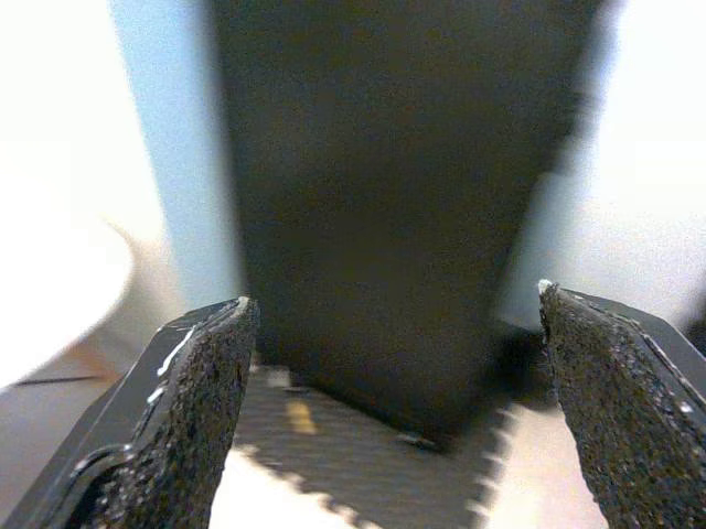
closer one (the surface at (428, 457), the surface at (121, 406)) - The surface at (121, 406)
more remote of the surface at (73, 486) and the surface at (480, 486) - The surface at (480, 486)
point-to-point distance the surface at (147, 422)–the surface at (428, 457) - 85.6 cm
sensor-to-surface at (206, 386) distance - 7.6 cm
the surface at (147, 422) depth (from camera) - 6.2 cm
